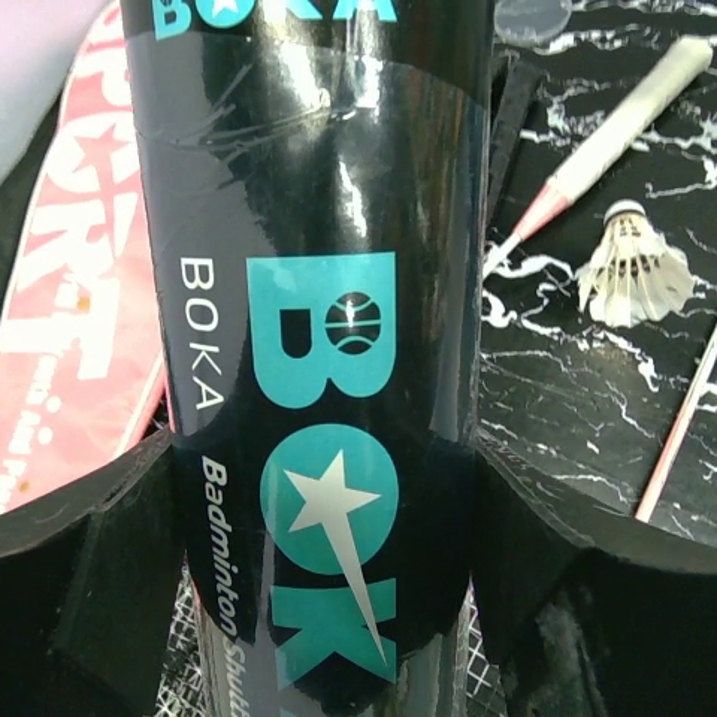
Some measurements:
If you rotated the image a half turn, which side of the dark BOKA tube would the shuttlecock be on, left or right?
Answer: Left
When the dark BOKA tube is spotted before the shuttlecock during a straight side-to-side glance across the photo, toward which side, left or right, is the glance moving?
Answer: Right
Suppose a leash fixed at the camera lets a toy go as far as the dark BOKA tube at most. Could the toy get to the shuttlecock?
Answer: No
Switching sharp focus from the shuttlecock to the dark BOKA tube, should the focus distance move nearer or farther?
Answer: Nearer
